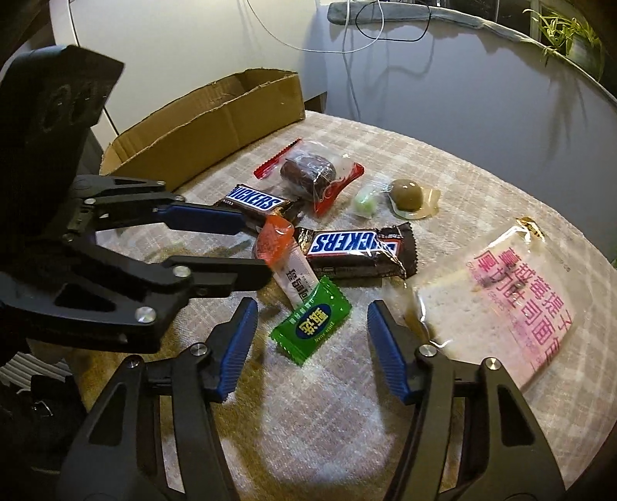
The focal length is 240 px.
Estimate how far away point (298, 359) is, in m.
0.118
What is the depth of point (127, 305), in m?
0.061
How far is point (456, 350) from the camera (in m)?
0.083
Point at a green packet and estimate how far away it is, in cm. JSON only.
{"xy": [324, 310], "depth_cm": 12.5}
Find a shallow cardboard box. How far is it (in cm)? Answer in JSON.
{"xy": [221, 117], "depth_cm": 20.7}
